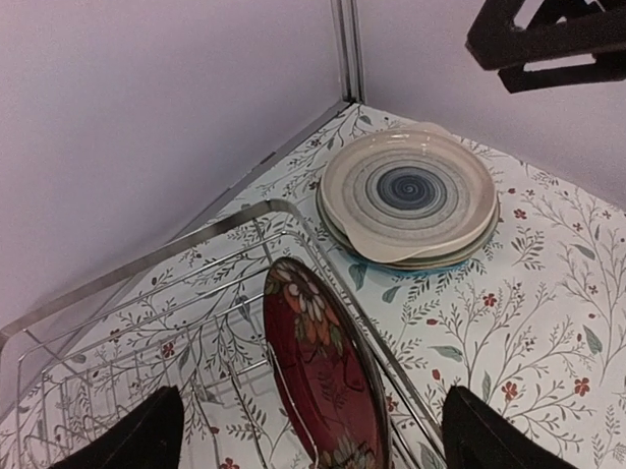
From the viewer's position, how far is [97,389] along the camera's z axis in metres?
0.290

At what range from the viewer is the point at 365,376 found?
136 millimetres

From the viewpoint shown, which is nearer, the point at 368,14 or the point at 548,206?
the point at 548,206

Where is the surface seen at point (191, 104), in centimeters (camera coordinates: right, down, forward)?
(-14.2, -15.2, 37.0)

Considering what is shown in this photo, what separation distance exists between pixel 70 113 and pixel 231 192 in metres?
0.243

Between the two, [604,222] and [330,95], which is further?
[330,95]

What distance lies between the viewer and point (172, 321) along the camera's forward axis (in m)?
0.335

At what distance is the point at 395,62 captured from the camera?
510 millimetres

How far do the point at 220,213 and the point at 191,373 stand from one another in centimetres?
20.5

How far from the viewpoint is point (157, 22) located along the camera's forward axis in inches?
11.30

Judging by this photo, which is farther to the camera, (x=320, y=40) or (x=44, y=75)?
(x=320, y=40)

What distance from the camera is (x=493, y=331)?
0.921 ft

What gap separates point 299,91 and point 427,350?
1.349 feet

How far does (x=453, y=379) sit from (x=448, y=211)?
165 millimetres

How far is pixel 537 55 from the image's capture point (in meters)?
0.082

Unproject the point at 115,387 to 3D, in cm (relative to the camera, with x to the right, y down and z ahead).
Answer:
(-20.0, 15.6, 29.1)

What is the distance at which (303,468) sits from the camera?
232 mm

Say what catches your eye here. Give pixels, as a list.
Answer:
- red plate (325, 369)
